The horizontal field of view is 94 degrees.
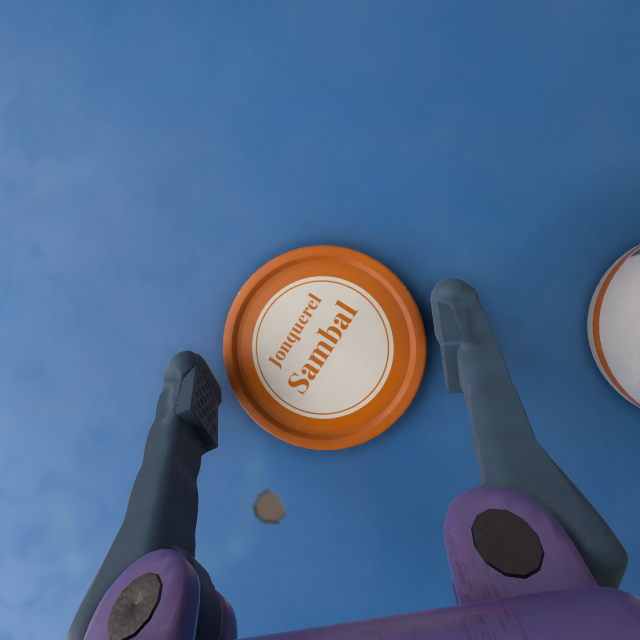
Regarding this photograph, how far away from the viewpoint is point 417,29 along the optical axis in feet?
0.48

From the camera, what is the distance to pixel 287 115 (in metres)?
0.15

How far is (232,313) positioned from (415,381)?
93mm

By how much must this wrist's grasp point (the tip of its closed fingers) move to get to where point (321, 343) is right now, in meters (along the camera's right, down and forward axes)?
(0.002, 0.001, 0.008)

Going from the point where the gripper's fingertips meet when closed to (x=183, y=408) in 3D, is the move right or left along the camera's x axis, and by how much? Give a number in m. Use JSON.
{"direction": "left", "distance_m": 0.046}

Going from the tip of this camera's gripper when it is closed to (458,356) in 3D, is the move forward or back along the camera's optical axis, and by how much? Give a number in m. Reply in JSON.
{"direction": "back", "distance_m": 0.044}

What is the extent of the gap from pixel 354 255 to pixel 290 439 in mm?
93

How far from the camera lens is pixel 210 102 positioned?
0.16m

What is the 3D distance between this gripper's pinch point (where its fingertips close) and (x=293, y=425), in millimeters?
44

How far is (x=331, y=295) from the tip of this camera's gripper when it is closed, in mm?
24

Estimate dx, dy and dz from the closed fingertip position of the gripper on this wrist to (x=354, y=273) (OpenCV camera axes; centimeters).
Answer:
(1.7, -3.2, 0.6)

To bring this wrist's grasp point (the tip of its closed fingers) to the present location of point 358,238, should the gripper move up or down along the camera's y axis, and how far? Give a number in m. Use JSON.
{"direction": "up", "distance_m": 0.051}

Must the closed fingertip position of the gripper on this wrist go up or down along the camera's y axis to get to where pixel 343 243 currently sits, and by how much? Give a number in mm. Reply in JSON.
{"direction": "up", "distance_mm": 48}

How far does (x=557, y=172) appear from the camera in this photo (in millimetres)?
139

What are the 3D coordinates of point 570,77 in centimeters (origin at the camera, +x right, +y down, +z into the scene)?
(11.6, -11.2, 13.8)

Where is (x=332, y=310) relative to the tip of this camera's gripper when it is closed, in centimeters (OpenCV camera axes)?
(0.7, -1.4, 0.7)

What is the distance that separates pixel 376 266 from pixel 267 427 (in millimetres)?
93

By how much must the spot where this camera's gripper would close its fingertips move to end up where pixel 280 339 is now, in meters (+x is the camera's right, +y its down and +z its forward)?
(-0.018, 0.000, 0.010)

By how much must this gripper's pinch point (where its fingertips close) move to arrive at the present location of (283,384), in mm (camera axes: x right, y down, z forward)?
(-17, 21, 10)

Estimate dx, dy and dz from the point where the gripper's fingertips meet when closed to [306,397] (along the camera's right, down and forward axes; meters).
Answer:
(-0.006, 0.027, 0.008)
